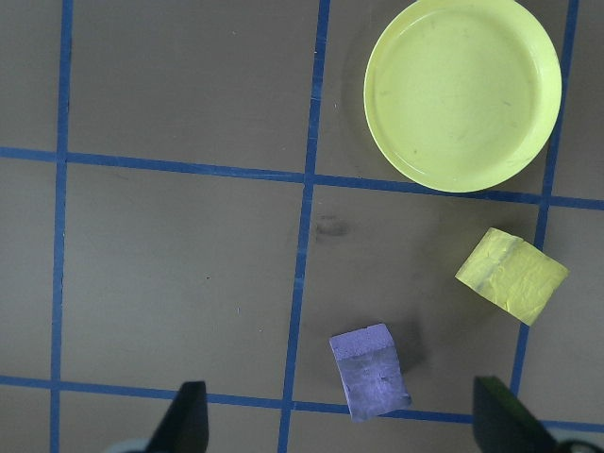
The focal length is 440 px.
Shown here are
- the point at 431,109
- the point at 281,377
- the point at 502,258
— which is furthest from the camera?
the point at 281,377

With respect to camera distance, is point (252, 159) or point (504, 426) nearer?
point (504, 426)

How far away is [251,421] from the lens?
18.18 inches

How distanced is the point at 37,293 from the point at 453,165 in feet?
1.428

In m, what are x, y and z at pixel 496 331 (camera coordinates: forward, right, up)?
(0.451, 0.198, -0.109)

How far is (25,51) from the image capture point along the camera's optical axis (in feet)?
1.350

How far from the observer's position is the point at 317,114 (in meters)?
0.421

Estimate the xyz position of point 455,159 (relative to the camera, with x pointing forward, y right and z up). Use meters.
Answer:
(0.422, 0.145, 0.065)

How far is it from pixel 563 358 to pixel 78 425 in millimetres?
516

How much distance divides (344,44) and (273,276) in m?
0.236

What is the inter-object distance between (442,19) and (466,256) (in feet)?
0.749

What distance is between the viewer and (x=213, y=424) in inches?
18.19

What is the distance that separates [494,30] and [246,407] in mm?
447

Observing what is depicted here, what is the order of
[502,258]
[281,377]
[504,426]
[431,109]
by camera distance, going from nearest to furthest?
[504,426]
[502,258]
[431,109]
[281,377]

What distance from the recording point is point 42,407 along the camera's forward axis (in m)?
0.458

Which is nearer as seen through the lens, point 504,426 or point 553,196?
point 504,426

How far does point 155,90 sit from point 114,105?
42 millimetres

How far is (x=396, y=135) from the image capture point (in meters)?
0.420

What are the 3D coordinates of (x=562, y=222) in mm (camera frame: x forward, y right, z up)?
(437, 257, 4)

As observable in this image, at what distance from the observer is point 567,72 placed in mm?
418

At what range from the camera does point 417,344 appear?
452 mm

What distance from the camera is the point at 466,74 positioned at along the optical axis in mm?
415
